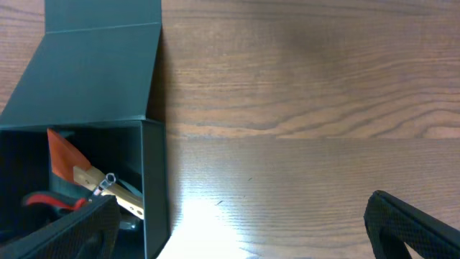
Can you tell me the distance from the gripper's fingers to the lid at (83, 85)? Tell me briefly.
approx 320 millimeters
